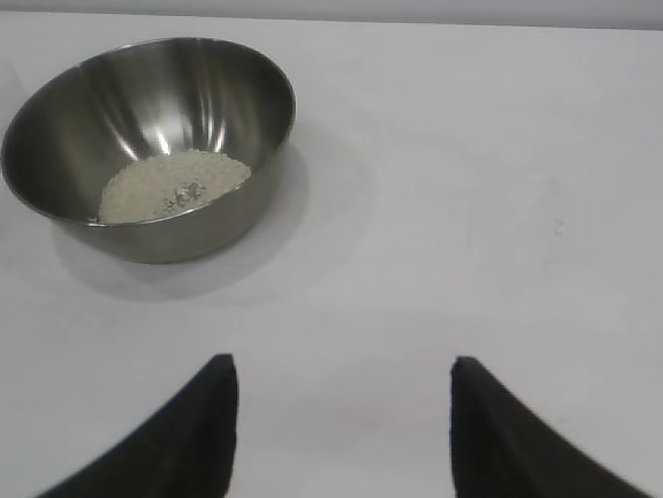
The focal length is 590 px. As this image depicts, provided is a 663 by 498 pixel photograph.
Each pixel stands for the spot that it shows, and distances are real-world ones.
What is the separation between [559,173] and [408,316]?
0.19m

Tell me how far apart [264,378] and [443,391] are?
11.2 cm

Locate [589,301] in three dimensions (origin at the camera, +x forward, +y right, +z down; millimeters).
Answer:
(391, 172, 35)

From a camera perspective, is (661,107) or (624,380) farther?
(661,107)

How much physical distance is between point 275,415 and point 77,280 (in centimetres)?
19.1

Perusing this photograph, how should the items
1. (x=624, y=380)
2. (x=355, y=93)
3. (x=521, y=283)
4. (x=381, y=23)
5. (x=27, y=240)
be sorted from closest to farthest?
(x=624, y=380) → (x=521, y=283) → (x=27, y=240) → (x=355, y=93) → (x=381, y=23)

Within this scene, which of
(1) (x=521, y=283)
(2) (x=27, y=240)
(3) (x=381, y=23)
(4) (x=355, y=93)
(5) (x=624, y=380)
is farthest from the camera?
(3) (x=381, y=23)

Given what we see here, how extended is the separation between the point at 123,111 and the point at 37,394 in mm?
239

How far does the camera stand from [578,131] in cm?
50.6

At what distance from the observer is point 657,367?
1.168 feet

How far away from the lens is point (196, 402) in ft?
0.32

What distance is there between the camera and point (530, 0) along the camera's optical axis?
66.2 cm

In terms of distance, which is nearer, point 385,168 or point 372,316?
point 372,316

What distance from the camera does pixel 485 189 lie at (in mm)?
469

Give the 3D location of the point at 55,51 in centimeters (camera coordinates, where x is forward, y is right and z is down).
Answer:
(69.7, -31.9, -22.9)

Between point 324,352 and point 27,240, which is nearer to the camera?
point 324,352

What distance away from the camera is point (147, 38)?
27.66 inches

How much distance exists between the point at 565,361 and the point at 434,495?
0.387 feet

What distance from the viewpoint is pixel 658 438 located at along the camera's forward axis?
32.8 cm

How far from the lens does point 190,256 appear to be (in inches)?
16.81

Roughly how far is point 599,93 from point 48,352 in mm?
501

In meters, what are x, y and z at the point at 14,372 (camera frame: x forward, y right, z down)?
(0.395, -0.206, 0.081)

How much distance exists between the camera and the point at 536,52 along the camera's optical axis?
0.59 meters
